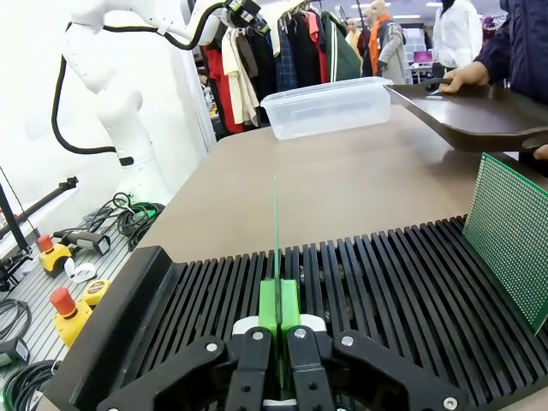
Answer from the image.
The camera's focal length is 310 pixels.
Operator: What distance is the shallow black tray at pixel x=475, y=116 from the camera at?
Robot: Approx. 17.5 in
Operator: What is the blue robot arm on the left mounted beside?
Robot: The robot arm on the left is white, not blue, and it stands beside the table.
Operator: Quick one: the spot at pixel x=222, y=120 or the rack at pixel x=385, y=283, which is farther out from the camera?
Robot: The spot at pixel x=222, y=120
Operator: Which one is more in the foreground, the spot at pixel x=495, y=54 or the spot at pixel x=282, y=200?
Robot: The spot at pixel x=282, y=200
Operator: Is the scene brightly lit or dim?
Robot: The scene is brightly lit, with the white wall at the left looking almost washed out.
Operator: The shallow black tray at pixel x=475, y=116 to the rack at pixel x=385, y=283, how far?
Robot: Approx. 16.8 in
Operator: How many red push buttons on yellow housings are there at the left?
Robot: Two
